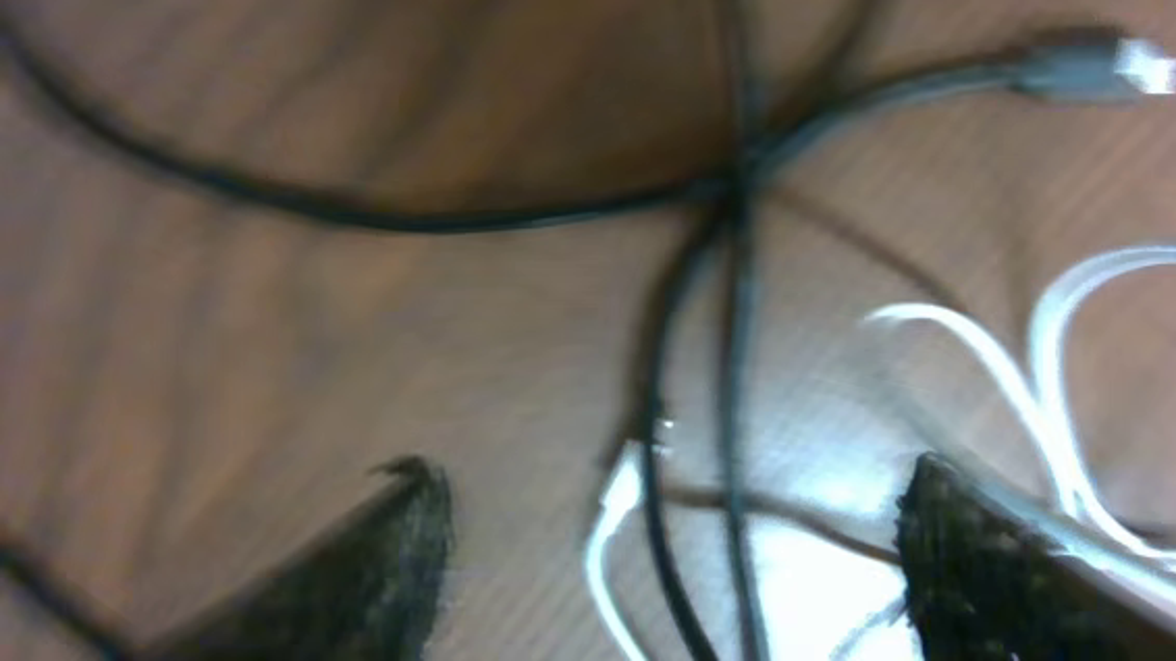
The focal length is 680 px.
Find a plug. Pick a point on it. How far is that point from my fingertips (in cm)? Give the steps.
Where the fingertips would meet: pixel (657, 531), depth ≈ 9.5 cm
Plug: pixel (1091, 65), depth ≈ 14.3 cm
Forward = object depth - fingertip depth = 14.3 - 9.5 = 4.8 cm
Right of the fingertips ≈ 9.3 cm
Down from the fingertips ≈ -8.1 cm
Distance = sqrt(forward^2 + right^2 + down^2) = sqrt(4.8^2 + 9.3^2 + (-8.1)^2) = 13.2 cm
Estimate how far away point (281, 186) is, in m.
0.14
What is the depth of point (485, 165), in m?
0.14
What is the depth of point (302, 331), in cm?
15.1
